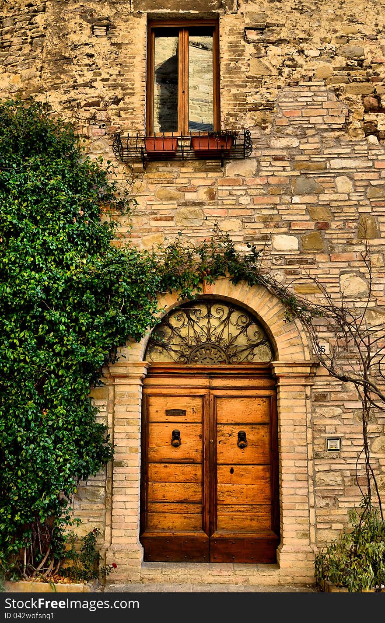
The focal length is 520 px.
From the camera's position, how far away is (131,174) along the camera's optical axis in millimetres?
5711

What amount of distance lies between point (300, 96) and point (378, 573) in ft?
15.7

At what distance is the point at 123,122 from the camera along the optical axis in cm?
578

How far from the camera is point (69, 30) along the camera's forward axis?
6.02 meters

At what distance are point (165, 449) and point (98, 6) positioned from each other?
16.7ft

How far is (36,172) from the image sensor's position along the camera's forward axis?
5270 mm

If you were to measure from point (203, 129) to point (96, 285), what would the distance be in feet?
7.36

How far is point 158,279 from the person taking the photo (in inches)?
207

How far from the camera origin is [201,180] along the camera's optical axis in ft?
18.5

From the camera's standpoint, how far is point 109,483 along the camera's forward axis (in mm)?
5164

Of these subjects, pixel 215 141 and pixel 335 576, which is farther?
pixel 215 141

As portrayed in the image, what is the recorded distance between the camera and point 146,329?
17.6ft

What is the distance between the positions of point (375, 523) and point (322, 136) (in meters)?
3.94

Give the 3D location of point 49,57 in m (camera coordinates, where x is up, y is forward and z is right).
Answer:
(2.97, 6.04, -1.68)

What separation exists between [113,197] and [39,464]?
9.30ft

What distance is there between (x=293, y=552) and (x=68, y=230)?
383cm

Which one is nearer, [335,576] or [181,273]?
[335,576]

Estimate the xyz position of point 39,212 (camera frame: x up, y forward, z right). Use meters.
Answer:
(1.00, 5.19, -1.54)

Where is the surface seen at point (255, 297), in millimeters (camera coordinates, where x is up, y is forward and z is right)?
(144, 5395, 661)

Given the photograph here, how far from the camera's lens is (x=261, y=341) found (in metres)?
5.52
